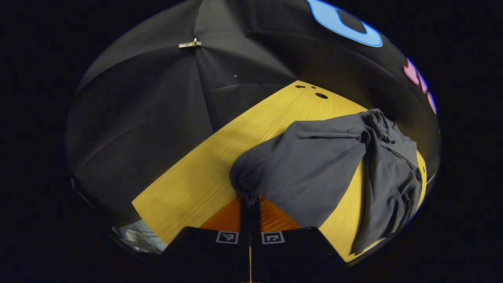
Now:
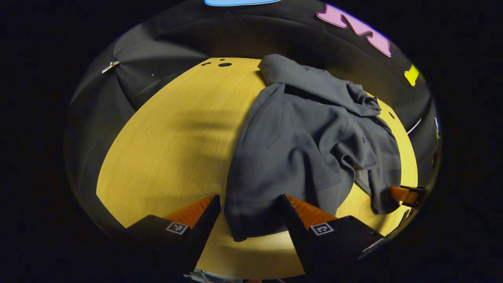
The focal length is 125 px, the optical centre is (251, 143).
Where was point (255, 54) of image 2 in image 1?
[345, 92]
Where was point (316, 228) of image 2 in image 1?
on the gripper
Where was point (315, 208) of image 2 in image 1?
on the gripper
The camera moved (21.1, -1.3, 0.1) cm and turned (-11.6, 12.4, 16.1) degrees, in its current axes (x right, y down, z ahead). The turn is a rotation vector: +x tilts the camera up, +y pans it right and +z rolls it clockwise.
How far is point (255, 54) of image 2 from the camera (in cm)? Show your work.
In image 1: (345, 92)
Lens distortion: too large to triangulate
Estimated depth: about 40.6 cm
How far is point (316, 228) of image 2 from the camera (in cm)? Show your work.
In image 1: it moves with the camera, so can't triangulate
Estimated depth: about 5.8 cm
